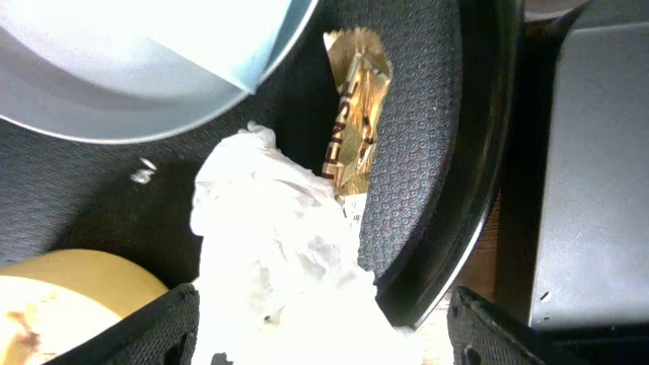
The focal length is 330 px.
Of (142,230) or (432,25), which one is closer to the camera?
(432,25)

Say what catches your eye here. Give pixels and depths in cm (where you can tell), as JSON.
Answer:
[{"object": "round black tray", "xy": [478, 203], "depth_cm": 15.1}, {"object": "yellow bowl", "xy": [71, 294]}, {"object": "shallow black rectangular tray", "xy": [598, 183], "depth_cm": 16.4}, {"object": "brown-gold wrapper", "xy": [353, 112]}, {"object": "light-blue cup", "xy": [132, 70], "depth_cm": 14.7}, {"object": "crumpled white napkin", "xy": [274, 265]}]

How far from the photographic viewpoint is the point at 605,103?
153mm

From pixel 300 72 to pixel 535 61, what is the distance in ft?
0.32

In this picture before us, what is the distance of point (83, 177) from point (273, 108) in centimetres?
10.2

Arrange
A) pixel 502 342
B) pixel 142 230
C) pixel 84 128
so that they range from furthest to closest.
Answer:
1. pixel 142 230
2. pixel 84 128
3. pixel 502 342

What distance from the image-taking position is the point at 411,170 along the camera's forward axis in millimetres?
162

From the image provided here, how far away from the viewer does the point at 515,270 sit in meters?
0.15

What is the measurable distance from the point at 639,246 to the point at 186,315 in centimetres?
22.2

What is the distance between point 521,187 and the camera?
14.3cm

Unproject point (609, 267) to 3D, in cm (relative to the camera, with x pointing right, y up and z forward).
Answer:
(15.7, -4.7, 17.7)

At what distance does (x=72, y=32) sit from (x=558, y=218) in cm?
24.8

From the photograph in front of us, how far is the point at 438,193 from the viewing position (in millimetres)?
164

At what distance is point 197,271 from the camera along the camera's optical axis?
0.18 meters

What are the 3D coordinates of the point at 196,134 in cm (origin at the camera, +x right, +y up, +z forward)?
(-6.0, 2.3, 15.7)

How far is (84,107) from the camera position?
147 millimetres

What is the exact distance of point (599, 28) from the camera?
14.4 centimetres

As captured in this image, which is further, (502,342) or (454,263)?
(454,263)
